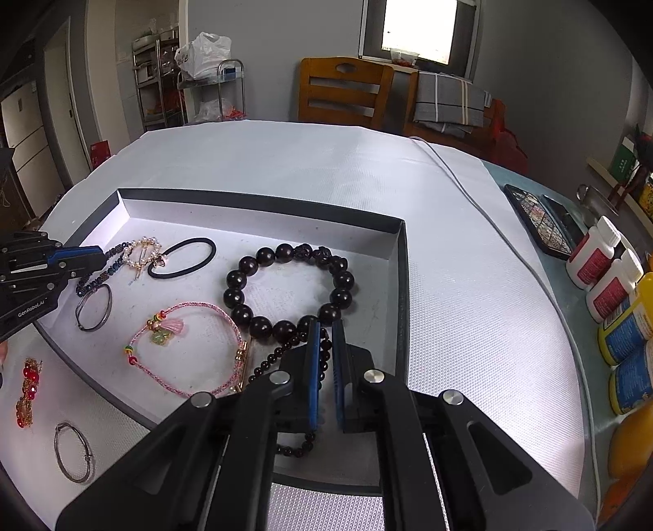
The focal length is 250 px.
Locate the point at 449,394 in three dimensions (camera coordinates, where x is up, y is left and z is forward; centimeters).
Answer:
(-3.8, -3.8, 6.1)

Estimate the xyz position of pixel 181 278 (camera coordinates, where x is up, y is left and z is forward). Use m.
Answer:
(-0.008, 0.111, 0.175)

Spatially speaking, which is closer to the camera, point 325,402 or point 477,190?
point 325,402

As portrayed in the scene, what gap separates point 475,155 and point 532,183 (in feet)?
1.855

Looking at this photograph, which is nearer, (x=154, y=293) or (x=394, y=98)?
(x=154, y=293)

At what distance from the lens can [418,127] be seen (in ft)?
2.831

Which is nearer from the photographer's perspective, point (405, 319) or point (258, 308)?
point (405, 319)

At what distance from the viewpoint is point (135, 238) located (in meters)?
0.203

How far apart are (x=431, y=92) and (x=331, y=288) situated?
100.4cm

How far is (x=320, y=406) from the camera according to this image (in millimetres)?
124

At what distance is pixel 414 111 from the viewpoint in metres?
0.819

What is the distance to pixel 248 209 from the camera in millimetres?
194

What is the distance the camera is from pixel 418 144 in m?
0.403

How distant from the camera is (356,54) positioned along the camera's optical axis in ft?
2.727

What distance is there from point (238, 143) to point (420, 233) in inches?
12.77

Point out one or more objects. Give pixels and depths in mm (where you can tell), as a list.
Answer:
- cable [483,213]
- phone [539,221]
- large black bead bracelet [286,286]
- tray [261,202]: 188 mm
- thin dark bead bracelet [282,351]
- pink cord bracelet [188,347]

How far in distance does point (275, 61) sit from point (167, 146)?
2.876 ft

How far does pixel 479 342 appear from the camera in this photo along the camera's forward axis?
15.5 cm
